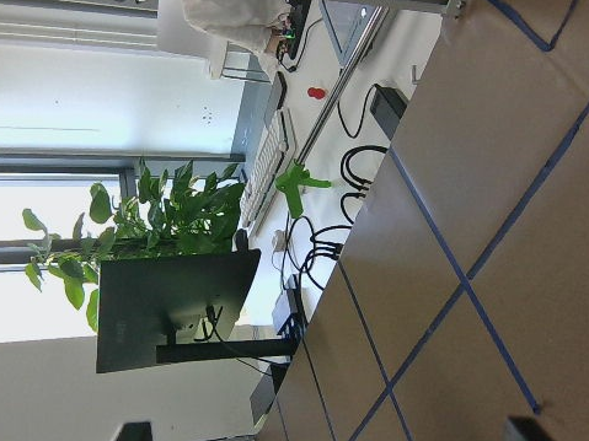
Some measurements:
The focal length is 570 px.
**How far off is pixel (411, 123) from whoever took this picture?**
74.2 centimetres

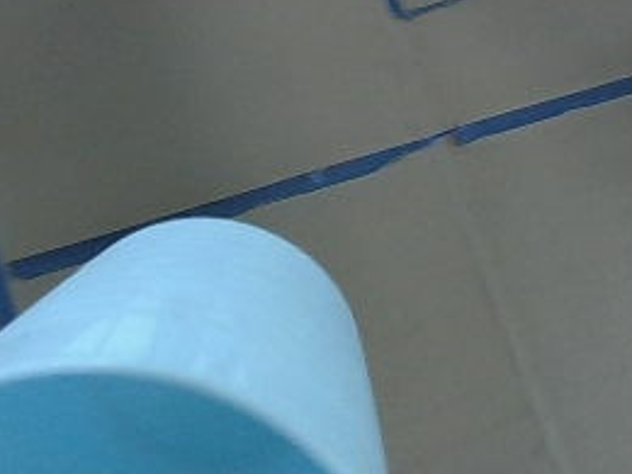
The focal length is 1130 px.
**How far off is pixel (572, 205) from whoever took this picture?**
62.6 centimetres

